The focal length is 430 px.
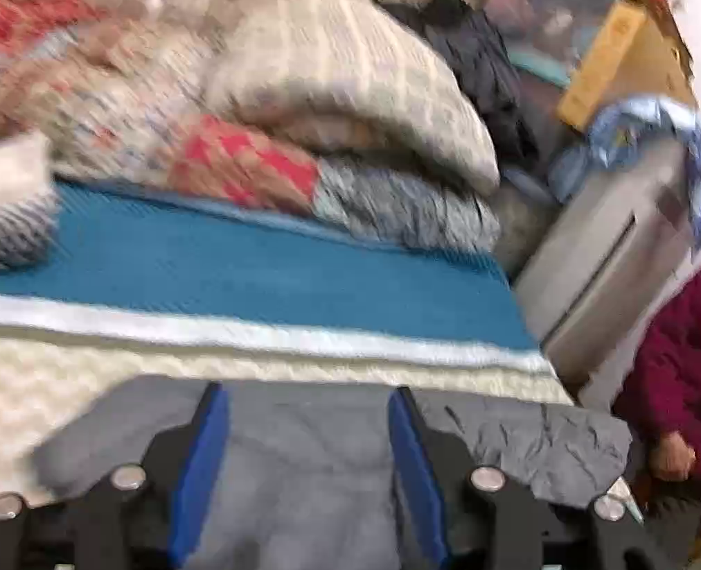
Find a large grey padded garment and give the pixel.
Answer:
(321,504)

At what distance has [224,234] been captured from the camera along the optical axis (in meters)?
0.617

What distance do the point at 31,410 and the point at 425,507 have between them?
34.3cm

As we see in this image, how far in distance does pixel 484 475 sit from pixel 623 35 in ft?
3.459

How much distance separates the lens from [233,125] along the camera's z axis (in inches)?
27.49

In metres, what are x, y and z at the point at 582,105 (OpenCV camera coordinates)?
(0.539, -0.409, 0.814)

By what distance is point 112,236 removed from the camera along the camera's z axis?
0.493 meters

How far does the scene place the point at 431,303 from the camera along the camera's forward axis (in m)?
0.737

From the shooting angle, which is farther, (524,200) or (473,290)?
(524,200)

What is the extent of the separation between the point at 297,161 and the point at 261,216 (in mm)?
123

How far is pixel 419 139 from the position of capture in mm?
788

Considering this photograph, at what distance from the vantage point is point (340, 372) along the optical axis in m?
0.493

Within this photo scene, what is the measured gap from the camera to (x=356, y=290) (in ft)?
2.157

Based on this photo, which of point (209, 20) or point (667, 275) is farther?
point (209, 20)

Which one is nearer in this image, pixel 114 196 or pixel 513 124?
pixel 114 196

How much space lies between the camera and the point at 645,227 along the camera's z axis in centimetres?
75.5

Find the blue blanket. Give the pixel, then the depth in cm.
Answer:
[231, 268], 56.0 cm

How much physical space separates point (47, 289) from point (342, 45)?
0.689m

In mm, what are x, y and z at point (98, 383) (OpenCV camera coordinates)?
(-225, 88, 328)
